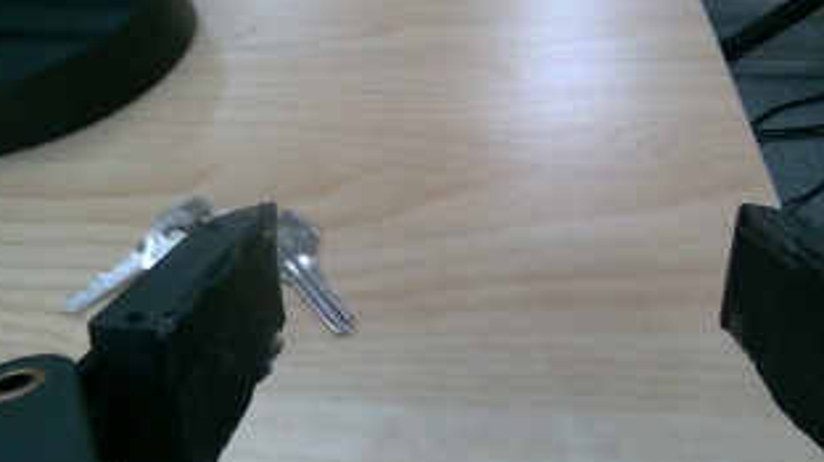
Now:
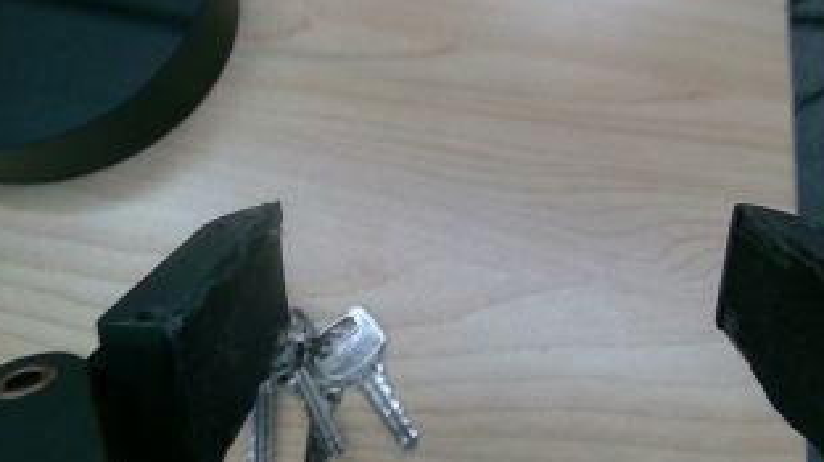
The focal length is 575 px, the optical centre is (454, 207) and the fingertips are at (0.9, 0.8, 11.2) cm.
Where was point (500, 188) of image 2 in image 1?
[437, 113]
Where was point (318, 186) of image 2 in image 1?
[257, 131]
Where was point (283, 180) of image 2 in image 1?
[225, 131]
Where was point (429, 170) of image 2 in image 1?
[366, 108]
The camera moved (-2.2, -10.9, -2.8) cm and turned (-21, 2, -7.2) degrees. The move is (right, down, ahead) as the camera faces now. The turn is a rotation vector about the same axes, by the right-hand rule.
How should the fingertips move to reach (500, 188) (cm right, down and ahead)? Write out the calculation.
In image 1: (437, 113)
Lens distortion: small
Without the rotation = (437, 113) rotated by (21, -2, 7.2) degrees = (441, -132)
Parallax in y = -132 - 188 = -320 px
Pixels from centre = -132 - 207 = -339 px
Depth = (focal length × move down - pixels from centre × move ahead) / parallax = (575 × (-10.9) - (-339) × (-2.8)) / (-320) = (-6267.5 - 949.2) / (-320) = -7216.7 / (-320) = 22.6 cm
Right of the camera = (x - centre x) × depth / focal length = (500 - 454) × 22.6 / 575 = 1.8 cm
Down from the camera = (y - centre y) × depth / focal length = (188 - 207) × 22.6 / 575 = -0.7 cm
From the fingertips = (right, down, depth) - fingertips = (1.8, -0.7, 22.6) - (0.9, 0.8, 11.2) = (0.9, -1.5, 11.4) cm
Is that point where the fingertips would close? no
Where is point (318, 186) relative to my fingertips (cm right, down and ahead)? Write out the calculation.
In image 1: (257, 131)
Lens distortion: small
Without the rotation = (257, 131) rotated by (21, -2, 7.2) degrees = (232, -139)
Parallax in y = -139 - 186 = -325 px
Pixels from centre = -139 - 207 = -346 px
Depth = (focal length × move down - pixels from centre × move ahead) / parallax = (575 × (-10.9) - (-346) × (-2.8)) / (-325) = (-6267.5 - 968.8) / (-325) = -7236.3 / (-325) = 22.3 cm
Right of the camera = (x - centre x) × depth / focal length = (318 - 454) × 22.3 / 575 = -5.3 cm
Down from the camera = (y - centre y) × depth / focal length = (186 - 207) × 22.3 / 575 = -0.8 cm
From the fingertips = (right, down, depth) - fingertips = (-5.3, -0.8, 22.3) - (0.9, 0.8, 11.2) = (-6.2, -1.6, 11.1) cm
Is that point where the fingertips would close? no
